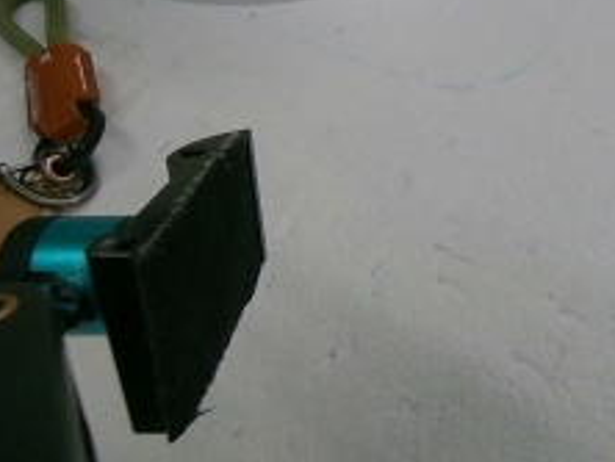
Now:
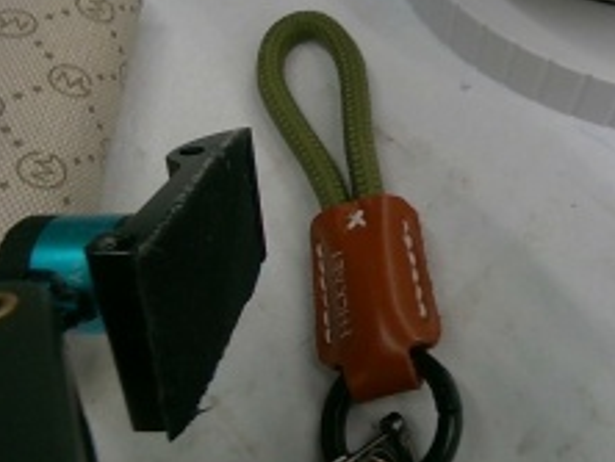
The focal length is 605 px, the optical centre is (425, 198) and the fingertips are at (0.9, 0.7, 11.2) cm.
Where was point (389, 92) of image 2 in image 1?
[87, 16]
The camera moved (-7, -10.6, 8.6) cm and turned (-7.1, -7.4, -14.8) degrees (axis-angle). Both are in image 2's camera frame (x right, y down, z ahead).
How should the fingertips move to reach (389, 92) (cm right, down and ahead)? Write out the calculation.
Match in image 1: (87, 16)
Lens distortion: small
With the camera's turn undone = (87, 16) rotated by (7.1, 7.4, 14.8) degrees = (233, -127)
Shift in y = -127 - 92 = -219 px
Pixels from centre = -127 - 198 = -325 px
Depth = (focal length * move down - pixels from centre * move ahead) / shift = (605 * (-10.6) - (-325) * 8.6) / (-219) = (-6413 - (-2795)) / (-219) = -3618 / (-219) = 16.5 cm
Right of the camera = (x - centre x) * depth / focal length = (389 - 425) * 16.5 / 605 = -1.0 cm
Down from the camera = (y - centre y) * depth / focal length = (92 - 198) * 16.5 / 605 = -2.9 cm
From the fingertips = (right, down, depth) - fingertips = (-1.0, -2.9, 16.5) - (0.9, 0.7, 11.2) = (-1.9, -3.6, 5.3) cm
Is that point where the fingertips would close? no
